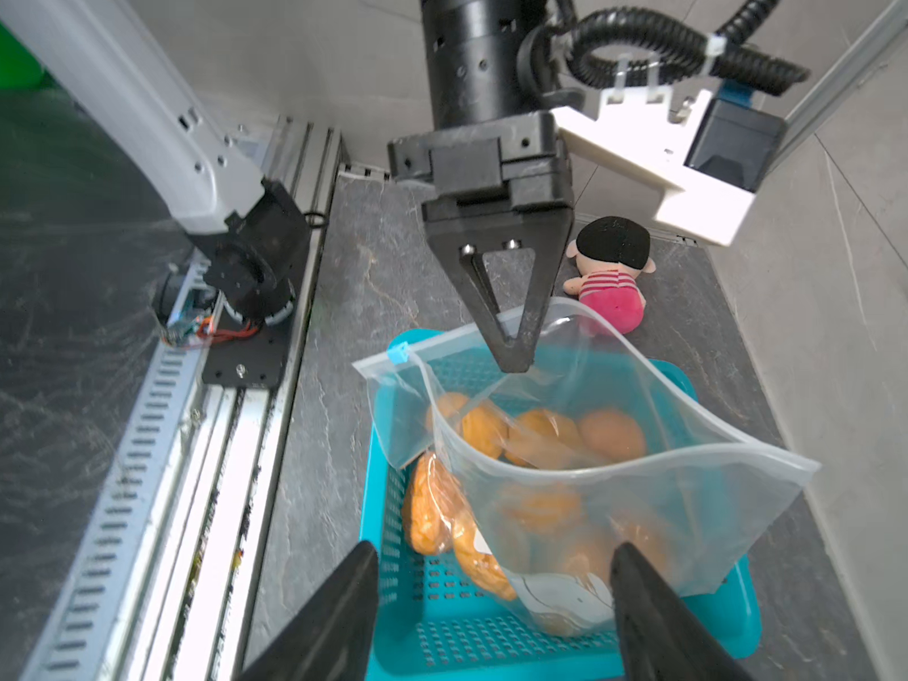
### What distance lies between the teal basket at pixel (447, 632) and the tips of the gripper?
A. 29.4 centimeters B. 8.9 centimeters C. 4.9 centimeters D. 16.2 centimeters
A

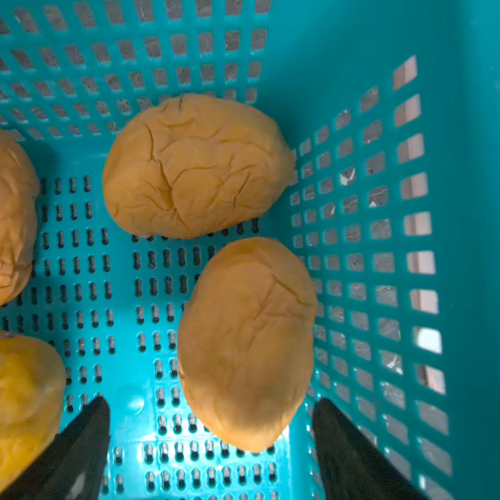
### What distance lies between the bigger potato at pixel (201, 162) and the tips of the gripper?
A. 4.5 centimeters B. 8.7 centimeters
B

